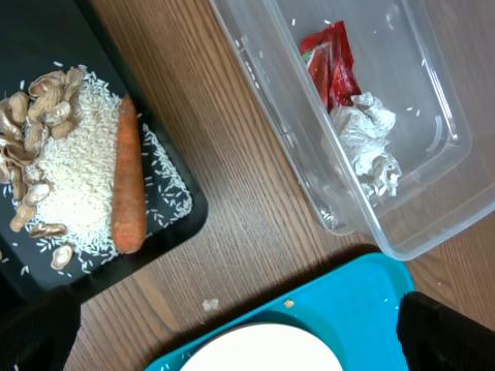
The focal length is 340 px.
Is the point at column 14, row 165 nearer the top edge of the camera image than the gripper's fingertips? yes
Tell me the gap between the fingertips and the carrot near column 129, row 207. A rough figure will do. 8 inches
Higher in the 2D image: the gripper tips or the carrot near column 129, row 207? the carrot near column 129, row 207
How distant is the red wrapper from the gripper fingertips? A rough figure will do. 10 inches
